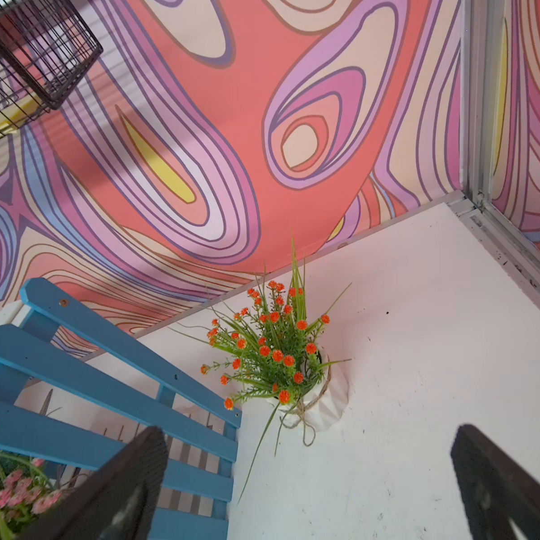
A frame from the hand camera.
The white pot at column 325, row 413 within 20 in of the fingers' ends?
Answer:
Yes.
